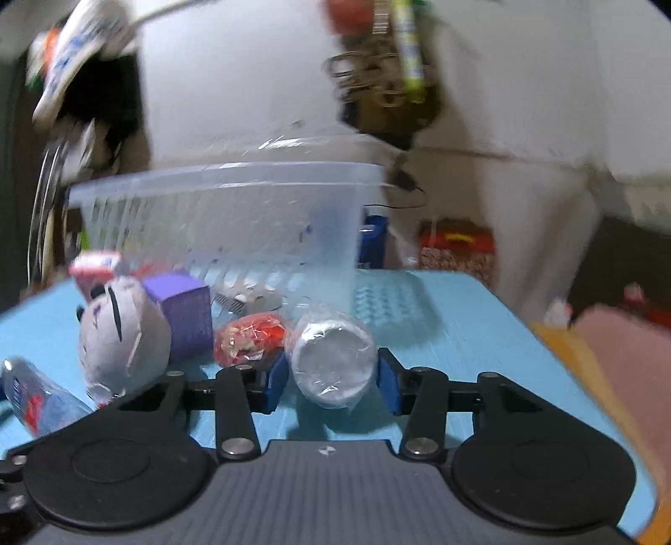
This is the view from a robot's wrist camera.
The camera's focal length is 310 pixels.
distance from camera to the wrapped roll at pixel <334, 361> ... 4.9 inches
how much farther the box at pixel <185, 319> is than the wrapped snack at pixel <250, 342> ... 1.5 inches
pixel <417, 421> camera range ... 2.6 inches
estimated depth of pixel <555, 442> ... 1.8 inches
depth of pixel <123, 318> ... 5.2 inches
